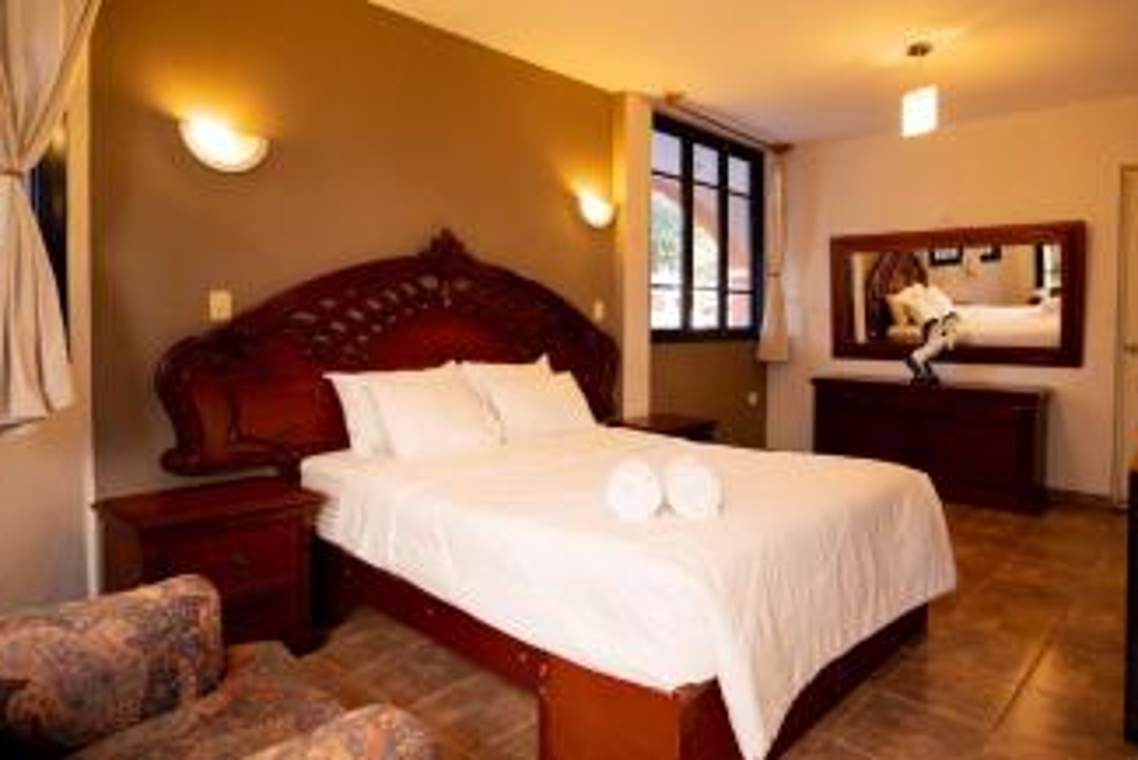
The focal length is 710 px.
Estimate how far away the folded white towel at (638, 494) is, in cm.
205.7
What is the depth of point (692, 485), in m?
2.055
